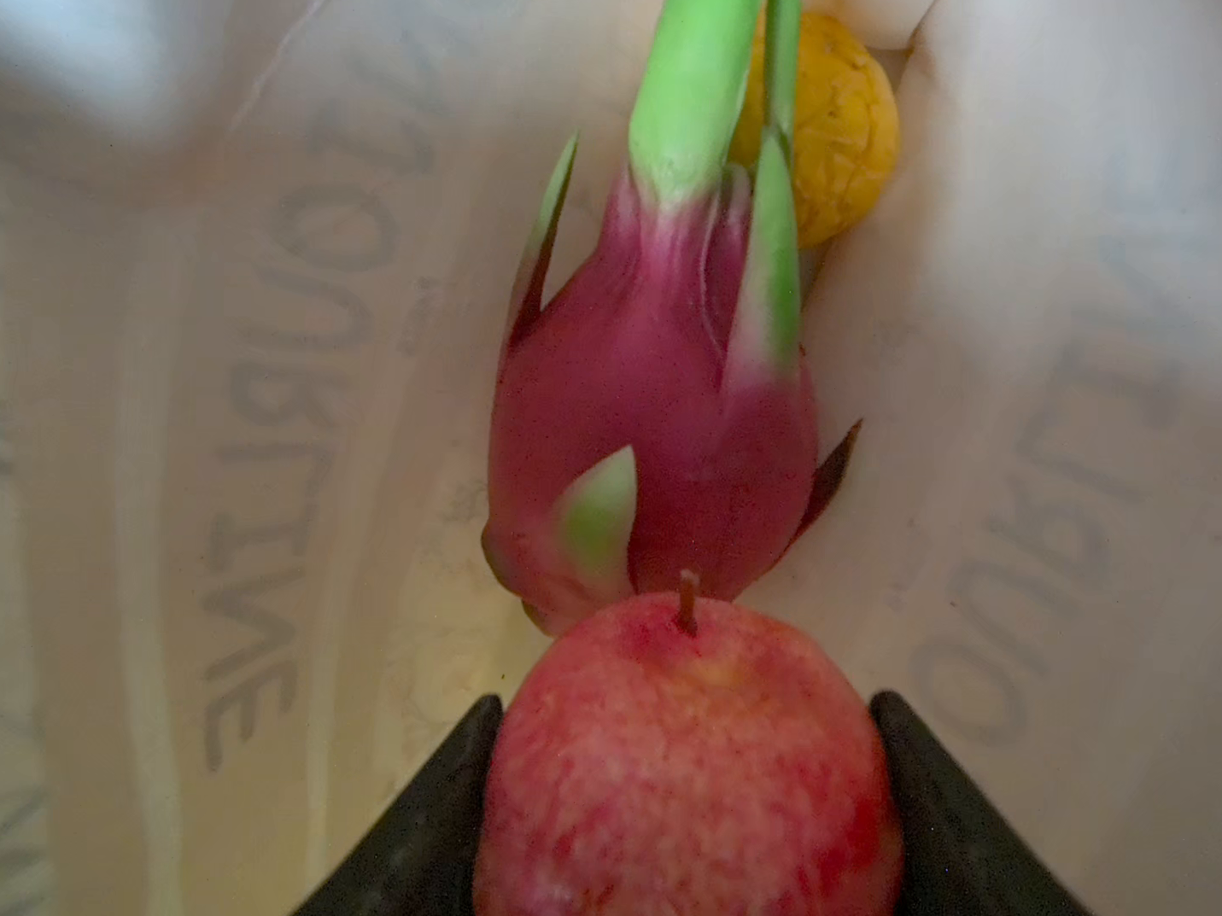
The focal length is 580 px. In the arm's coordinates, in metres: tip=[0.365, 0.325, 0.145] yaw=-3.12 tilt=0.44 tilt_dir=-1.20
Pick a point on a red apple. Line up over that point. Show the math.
Red apple: at (691, 797)
Going straight down, the gripper lands at: (673, 733)
Error right in the picture ≈ 0.007 m
Error up in the picture ≈ 0.011 m (measured parallel to the ground, though from here the point appears below the landing spot)
Picture right, in the arm's axes = (cos(yaw), sin(yaw)) = (cos(-3.12), sin(-3.12)) = (-1.000, -0.022)
Picture up, in the arm's axes = (-sin(yaw), cos(yaw)) = (0.022, -1.000)
Move = error right × picture right + error up × picture up = 0.007 × (-1.000, -0.022) + 0.011 × (0.022, -1.000) = (-0.007, -0.011) m
Goal = tip + move = (0.365, 0.325) + (-0.007, -0.011) = (0.358, 0.314) m
Distance to move = √((-0.007)² + (-0.011)²) = 0.013 m
Lined up already (within 0.02 m)? 0.013 < 0.02, so yes
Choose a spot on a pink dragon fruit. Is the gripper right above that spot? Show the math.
Pink dragon fruit: at (668, 293)
Going straight down, the gripper lands at: (673, 733)
Error right in the picture ≈ -0.005 m
Error up in the picture ≈ 0.070 m
Picture right, in the arm's axes = (cos(yaw), sin(yaw)) = (cos(-3.12), sin(-3.12)) = (-1.000, -0.022)
Picture up, in the arm's axes = (-sin(yaw), cos(yaw)) = (0.022, -1.000)
Move = error right × picture right + error up × picture up = -0.005 × (-1.000, -0.022) + 0.070 × (0.022, -1.000) = (0.007, -0.070) m
Goal = tip + move = (0.365, 0.325) + (0.007, -0.070) = (0.372, 0.255) m
Distance to move = √(0.007² + (-0.070)²) = 0.070 m
Lined up (within 0.02 m)? 0.070 ≥ 0.02, so no
